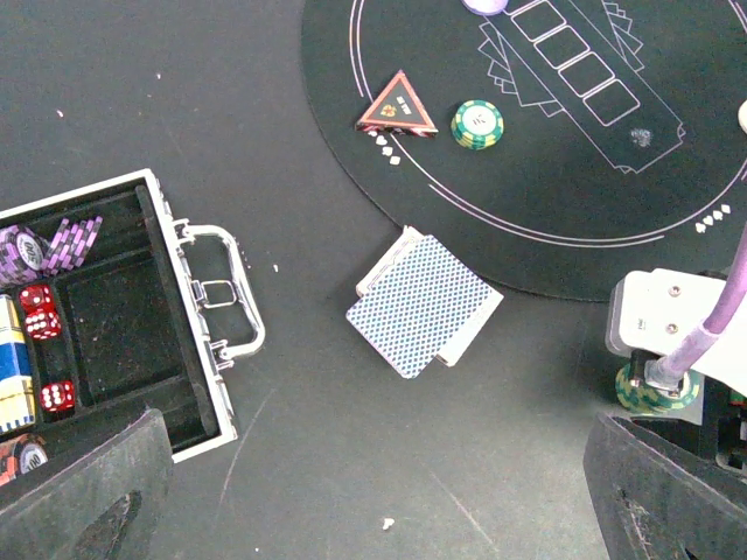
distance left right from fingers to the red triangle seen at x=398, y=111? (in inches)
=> 0.6in right
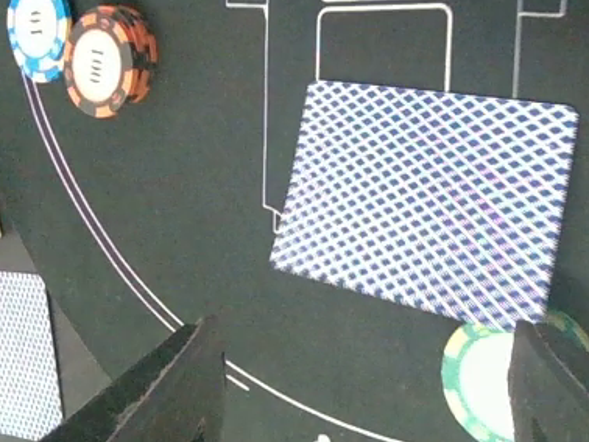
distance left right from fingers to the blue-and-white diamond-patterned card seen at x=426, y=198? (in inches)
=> 0.7in right
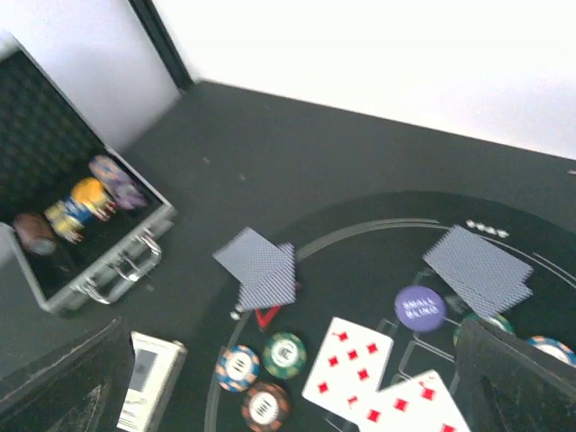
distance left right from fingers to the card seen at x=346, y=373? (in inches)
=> 2.1in right
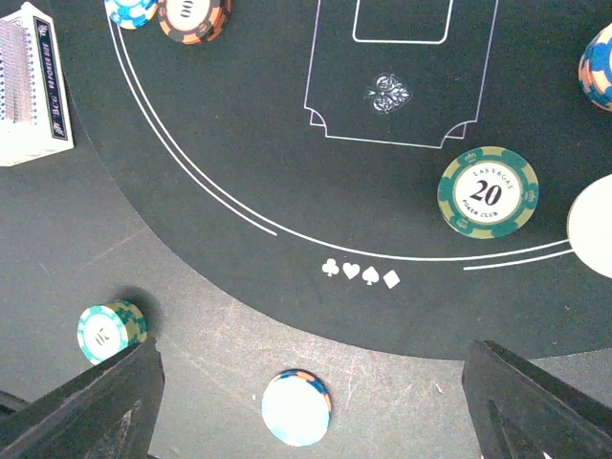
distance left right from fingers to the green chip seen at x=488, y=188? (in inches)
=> 3.0in right
